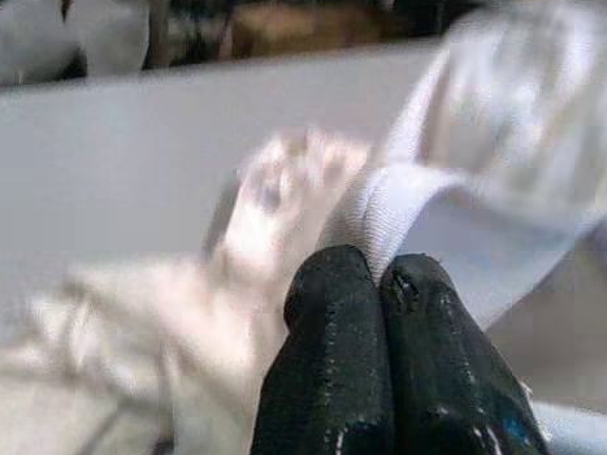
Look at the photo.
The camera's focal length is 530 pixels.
Where along the depth axis is the point at column 146, row 378, counting from the camera?
A: 250 mm
B: 156 mm
A
The point at column 18, row 362 — depth?
A: 157 mm
B: 437 mm
C: 262 mm
D: 731 mm
C
Which of the point at column 324, row 264 or the point at column 60, row 432 is the shorter distance from the camera?
A: the point at column 60, row 432
B: the point at column 324, row 264
B
Is the point at column 530, row 441 more remote from the camera than the point at column 155, row 384?
A: Yes
B: No
B
Where along the depth axis is the point at column 459, row 364, counting from the camera?
A: 106 mm
B: 63 mm
B
Find the real distance, not the image one, between the point at column 459, row 364 and the point at column 530, row 441.
A: 22 mm
B: 11 mm
B
